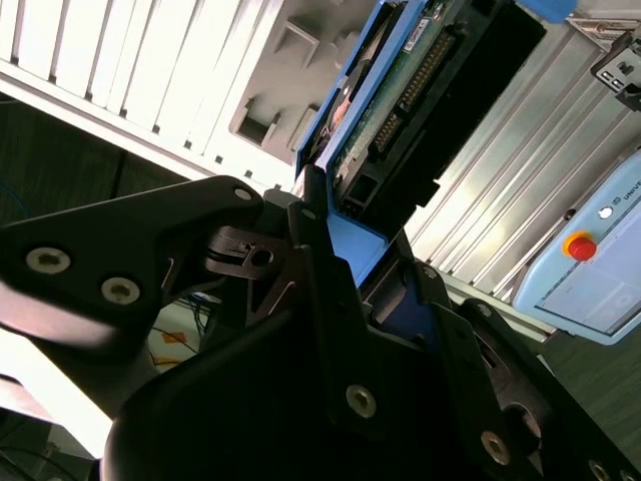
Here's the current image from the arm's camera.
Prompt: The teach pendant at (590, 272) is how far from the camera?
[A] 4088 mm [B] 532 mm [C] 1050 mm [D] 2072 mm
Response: B

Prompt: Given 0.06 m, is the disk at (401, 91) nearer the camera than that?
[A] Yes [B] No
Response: B

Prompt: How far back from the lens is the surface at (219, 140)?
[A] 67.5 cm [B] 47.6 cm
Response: B

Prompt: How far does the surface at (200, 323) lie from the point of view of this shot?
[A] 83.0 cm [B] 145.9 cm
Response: B

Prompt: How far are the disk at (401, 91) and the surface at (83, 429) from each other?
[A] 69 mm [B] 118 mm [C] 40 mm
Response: B

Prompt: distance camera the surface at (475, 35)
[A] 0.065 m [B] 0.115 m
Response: B

